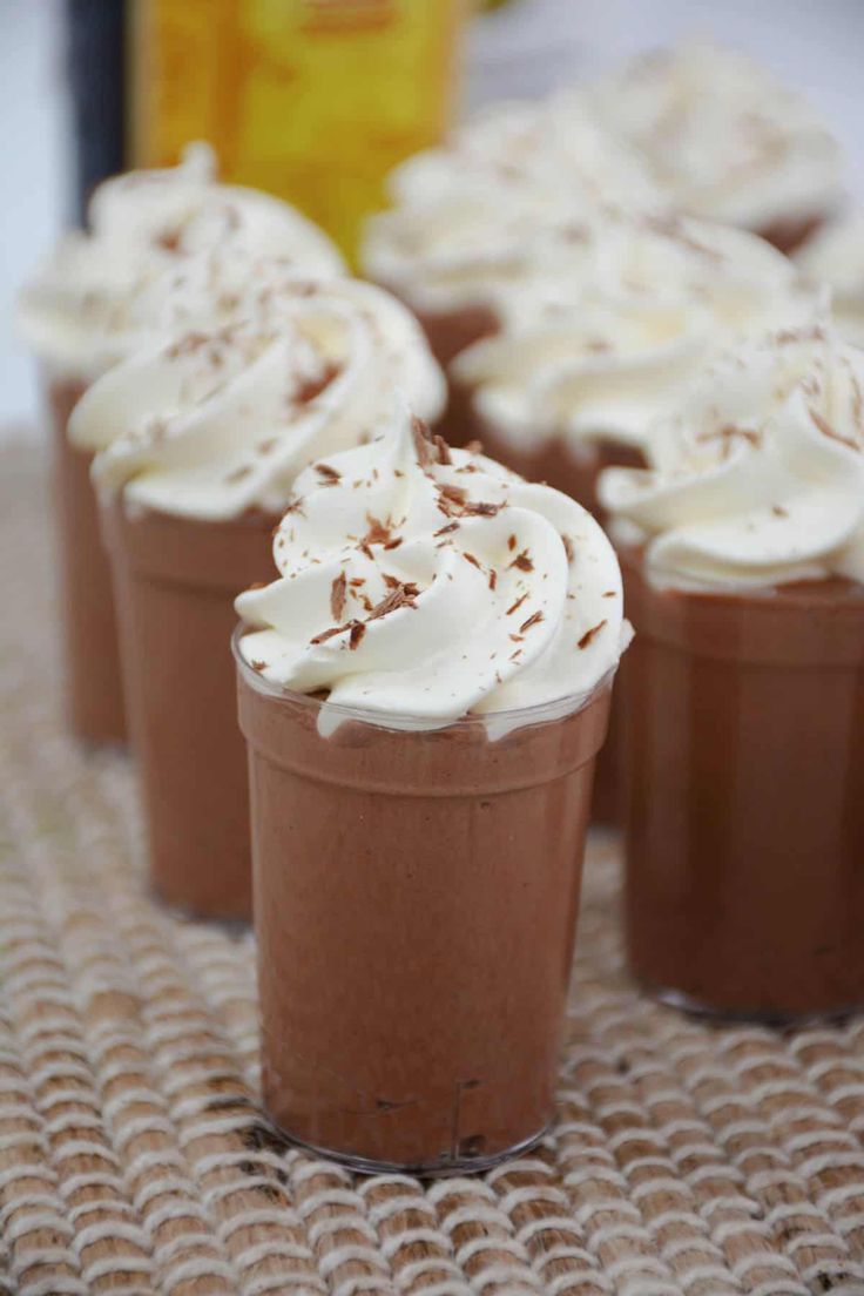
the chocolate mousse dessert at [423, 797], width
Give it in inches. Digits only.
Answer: 1.6
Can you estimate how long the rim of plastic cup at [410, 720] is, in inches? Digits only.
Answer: 1.6
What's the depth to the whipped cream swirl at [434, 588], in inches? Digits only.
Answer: 12.2
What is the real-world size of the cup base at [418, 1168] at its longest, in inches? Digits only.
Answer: 1.3
